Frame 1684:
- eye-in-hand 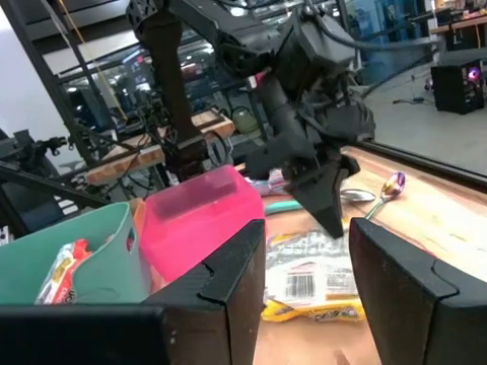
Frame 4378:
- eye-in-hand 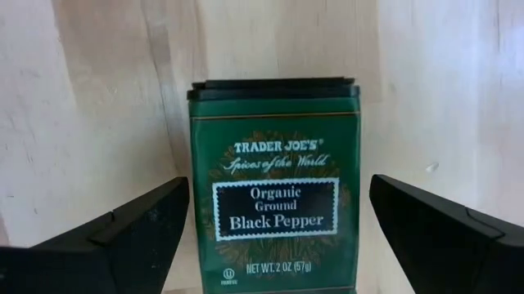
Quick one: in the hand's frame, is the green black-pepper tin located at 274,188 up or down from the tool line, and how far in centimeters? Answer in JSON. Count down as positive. {"down_cm": -1.0}
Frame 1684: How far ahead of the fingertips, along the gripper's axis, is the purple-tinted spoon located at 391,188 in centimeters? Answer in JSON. {"value_cm": 37.4}
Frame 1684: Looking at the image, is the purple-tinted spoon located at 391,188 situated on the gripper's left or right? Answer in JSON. {"value": "right"}
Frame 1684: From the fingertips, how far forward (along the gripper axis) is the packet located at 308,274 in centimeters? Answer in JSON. {"value_cm": 18.1}
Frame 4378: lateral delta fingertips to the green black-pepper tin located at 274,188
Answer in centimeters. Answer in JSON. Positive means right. {"right_cm": -0.6}
